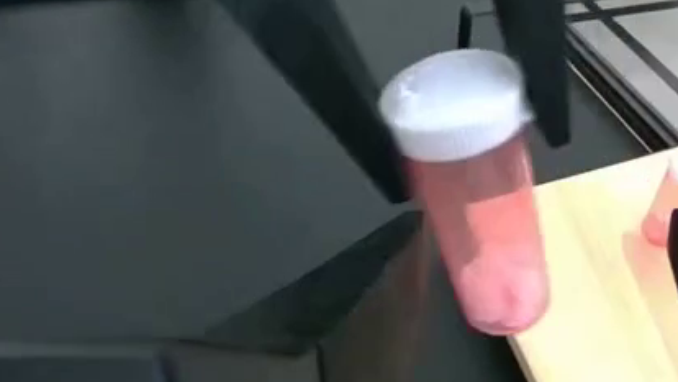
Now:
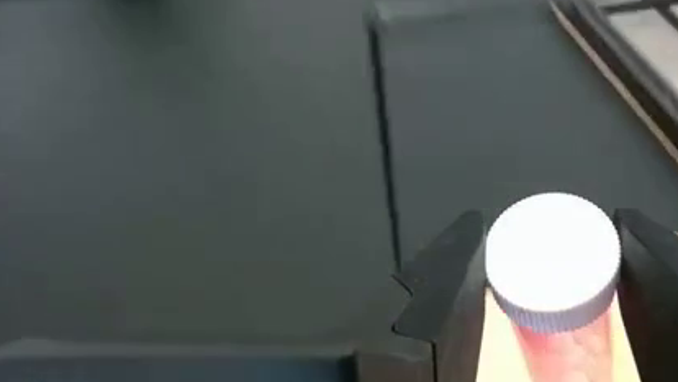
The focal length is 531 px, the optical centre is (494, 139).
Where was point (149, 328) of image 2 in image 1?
[250, 240]
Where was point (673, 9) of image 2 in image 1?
[617, 19]
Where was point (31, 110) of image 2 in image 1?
[114, 93]
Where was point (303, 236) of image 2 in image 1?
[351, 179]
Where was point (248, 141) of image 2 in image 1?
[295, 115]
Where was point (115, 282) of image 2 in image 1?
[216, 212]
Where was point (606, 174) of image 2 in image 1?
[568, 135]
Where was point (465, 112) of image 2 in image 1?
hidden
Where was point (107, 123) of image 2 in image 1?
[178, 102]
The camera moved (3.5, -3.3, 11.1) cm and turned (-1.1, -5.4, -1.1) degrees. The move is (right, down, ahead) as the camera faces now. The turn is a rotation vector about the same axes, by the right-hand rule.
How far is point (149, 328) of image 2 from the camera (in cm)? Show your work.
Same point in image 1: (250, 240)
Lens distortion: small
With the camera's turn undone = (250, 240) rotated by (1.1, 5.4, 1.1) degrees = (307, 222)
Parallax in x = 307 - 149 = 158 px
Pixels from centre = 307 - 494 = -187 px
Depth = (focal length · move right - pixels from centre · move ahead) / parallax = (531 · 3.5 - (-187) · 11.1) / 158 = (1858.5 - (-2075.7)) / 158 = 3934.2 / 158 = 24.9 cm
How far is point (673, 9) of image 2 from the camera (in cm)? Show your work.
Same point in image 1: (617, 19)
Lens distortion: small
With the camera's turn undone = (617, 19) rotated by (1.1, 5.4, 1.1) degrees = (674, 8)
Parallax in x = 674 - 673 = 1 px, too small to triangulate
Depth ≈ 218.9 cm
